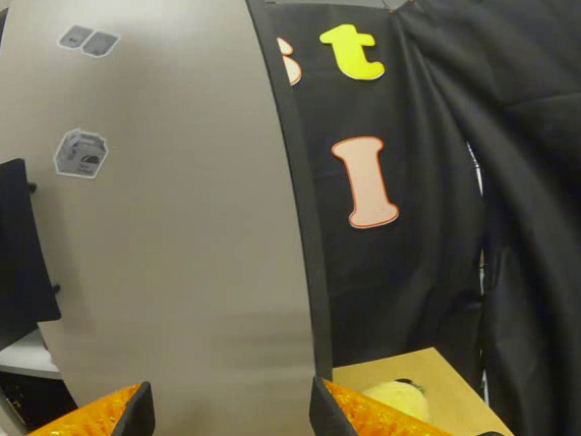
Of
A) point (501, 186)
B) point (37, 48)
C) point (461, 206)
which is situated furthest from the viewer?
point (461, 206)

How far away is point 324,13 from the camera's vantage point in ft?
3.515

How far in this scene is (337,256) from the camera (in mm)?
986

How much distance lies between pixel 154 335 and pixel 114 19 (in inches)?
13.05

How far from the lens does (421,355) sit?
757mm

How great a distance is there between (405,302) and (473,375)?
38.1 cm

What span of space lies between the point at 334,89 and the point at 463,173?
1.725ft

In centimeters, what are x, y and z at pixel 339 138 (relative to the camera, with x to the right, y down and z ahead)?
(16.4, -29.2, 101.8)

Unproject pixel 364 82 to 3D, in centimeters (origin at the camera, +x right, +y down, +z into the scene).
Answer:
(28.7, -55.6, 106.8)

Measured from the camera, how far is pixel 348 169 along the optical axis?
101.6 cm

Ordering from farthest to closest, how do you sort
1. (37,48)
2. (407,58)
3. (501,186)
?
(407,58), (501,186), (37,48)

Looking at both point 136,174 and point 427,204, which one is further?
point 427,204

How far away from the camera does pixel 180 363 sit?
248 millimetres

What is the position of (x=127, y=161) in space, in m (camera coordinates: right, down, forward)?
(-0.124, -0.053, 0.228)

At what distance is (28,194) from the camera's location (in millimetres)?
180

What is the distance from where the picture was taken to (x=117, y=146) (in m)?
0.225

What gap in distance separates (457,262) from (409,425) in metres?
1.003

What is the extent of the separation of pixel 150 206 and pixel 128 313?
10.4 cm

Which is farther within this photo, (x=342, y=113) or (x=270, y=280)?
(x=342, y=113)

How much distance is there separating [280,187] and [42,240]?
0.674ft

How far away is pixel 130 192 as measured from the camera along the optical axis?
23.0cm

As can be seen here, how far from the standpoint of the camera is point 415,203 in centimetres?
106.0

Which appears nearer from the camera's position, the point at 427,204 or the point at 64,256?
the point at 64,256
